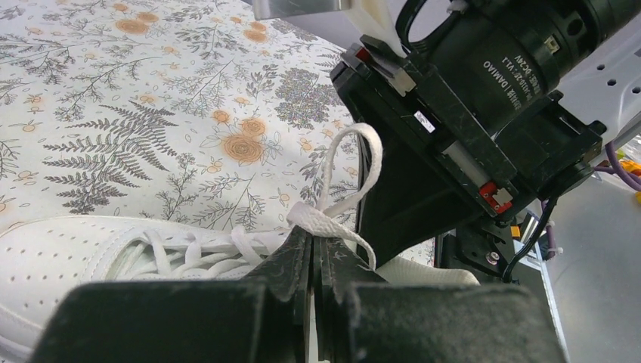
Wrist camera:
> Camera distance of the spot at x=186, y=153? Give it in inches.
12.9 in
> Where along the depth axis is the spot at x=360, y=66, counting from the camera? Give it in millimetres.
134 mm
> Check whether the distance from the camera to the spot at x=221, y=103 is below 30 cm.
nope
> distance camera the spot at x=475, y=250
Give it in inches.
14.0 in
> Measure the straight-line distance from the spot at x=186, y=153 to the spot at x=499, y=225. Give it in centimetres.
36.6 cm
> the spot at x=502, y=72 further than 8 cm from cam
yep
